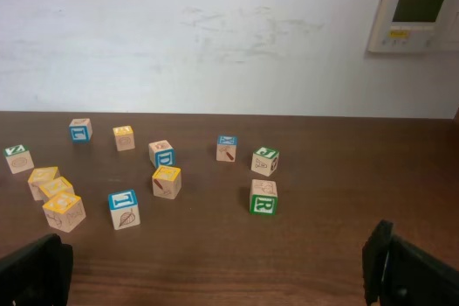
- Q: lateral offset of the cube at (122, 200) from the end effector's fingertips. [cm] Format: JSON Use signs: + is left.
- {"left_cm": 9.3}
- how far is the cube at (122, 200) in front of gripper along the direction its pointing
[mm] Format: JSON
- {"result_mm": 197}
